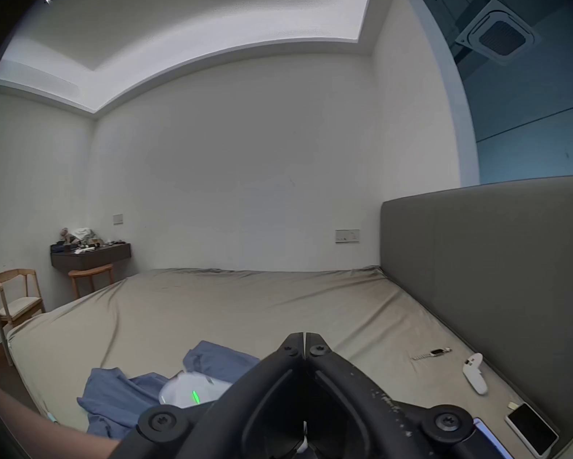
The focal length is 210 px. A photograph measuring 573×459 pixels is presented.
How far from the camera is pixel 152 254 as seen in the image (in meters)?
1.653

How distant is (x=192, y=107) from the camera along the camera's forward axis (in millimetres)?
1525

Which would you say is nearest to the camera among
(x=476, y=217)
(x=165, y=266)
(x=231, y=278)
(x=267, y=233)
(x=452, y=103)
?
(x=476, y=217)

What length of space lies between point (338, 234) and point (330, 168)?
48.0 cm

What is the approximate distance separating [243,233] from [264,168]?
20.03 inches

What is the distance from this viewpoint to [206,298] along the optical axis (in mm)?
1015

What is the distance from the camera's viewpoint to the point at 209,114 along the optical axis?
59.47 inches

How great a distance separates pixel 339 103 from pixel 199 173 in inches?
48.20

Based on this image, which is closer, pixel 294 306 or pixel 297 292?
pixel 294 306

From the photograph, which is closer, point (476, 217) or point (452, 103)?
point (476, 217)

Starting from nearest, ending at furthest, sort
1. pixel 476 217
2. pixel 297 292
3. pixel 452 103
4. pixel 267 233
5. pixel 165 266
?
pixel 476 217
pixel 452 103
pixel 297 292
pixel 267 233
pixel 165 266

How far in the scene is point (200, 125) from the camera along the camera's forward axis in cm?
152.5

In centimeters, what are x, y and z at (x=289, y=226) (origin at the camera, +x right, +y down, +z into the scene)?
(2.2, -1.9, 148.9)

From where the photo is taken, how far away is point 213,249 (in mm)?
1570

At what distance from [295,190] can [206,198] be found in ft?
2.275

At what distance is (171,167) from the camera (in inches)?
62.09

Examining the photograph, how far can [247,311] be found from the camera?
0.861 meters

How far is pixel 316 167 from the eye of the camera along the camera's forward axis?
1.440 metres

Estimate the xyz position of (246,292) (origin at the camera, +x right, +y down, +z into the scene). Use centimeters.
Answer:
(-23.1, 34.5, 110.6)

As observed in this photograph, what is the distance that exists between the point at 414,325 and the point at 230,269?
1325 mm

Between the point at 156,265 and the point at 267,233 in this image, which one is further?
the point at 156,265

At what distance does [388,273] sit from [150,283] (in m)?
1.630

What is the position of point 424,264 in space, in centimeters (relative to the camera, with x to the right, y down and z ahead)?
(57.9, 14.0, 72.7)
